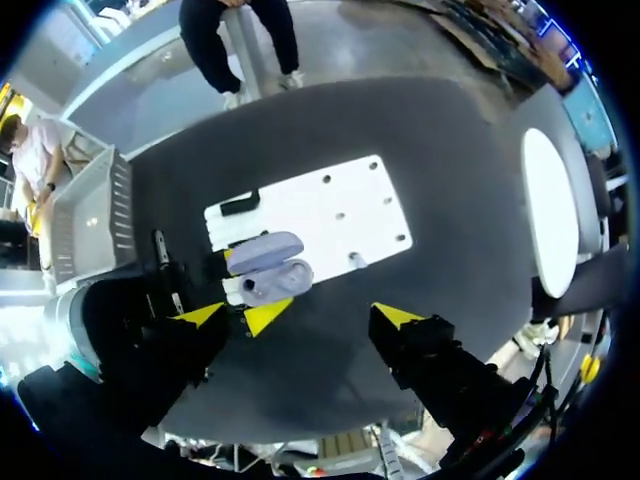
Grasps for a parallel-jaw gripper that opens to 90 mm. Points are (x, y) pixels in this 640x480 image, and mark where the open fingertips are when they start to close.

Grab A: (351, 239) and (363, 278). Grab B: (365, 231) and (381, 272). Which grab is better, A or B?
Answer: A

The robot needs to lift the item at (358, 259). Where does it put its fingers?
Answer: [[345, 264], [366, 254]]

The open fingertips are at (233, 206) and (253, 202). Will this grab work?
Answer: No

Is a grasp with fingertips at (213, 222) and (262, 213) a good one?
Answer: No

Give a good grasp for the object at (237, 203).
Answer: [[241, 195], [247, 221]]

